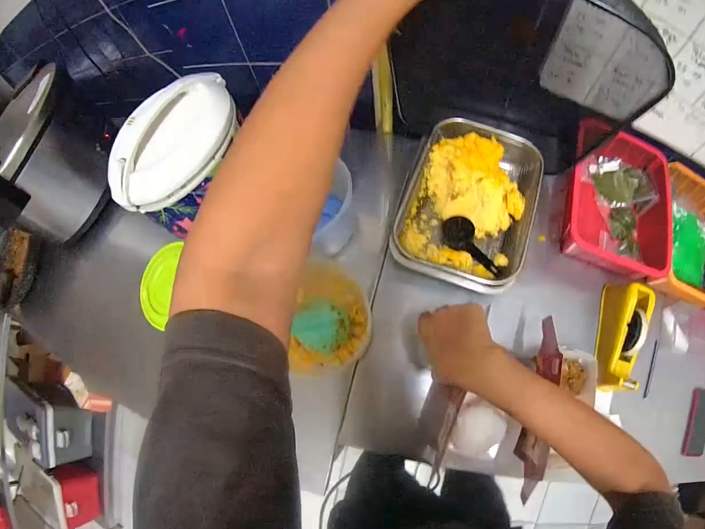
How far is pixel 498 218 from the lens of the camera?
1.858ft

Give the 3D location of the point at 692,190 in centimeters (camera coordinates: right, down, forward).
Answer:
(73.1, -19.1, 49.1)

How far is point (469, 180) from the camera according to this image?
0.565 meters

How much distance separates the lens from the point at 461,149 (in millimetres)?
590

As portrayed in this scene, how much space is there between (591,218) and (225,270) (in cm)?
66.5

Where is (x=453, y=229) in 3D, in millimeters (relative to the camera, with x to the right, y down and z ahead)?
(166, -60, 568)

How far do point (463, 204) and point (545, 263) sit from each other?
194 mm

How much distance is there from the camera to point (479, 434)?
1.511 ft

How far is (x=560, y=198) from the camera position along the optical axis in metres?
0.596

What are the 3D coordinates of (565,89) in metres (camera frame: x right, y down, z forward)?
(0.353, -0.319, 0.479)

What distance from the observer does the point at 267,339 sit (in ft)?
0.580

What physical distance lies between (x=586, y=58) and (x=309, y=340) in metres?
0.661

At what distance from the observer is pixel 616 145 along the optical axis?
0.552 metres

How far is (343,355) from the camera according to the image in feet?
1.871

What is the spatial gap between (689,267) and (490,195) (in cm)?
47.0

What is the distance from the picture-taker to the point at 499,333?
1.851ft
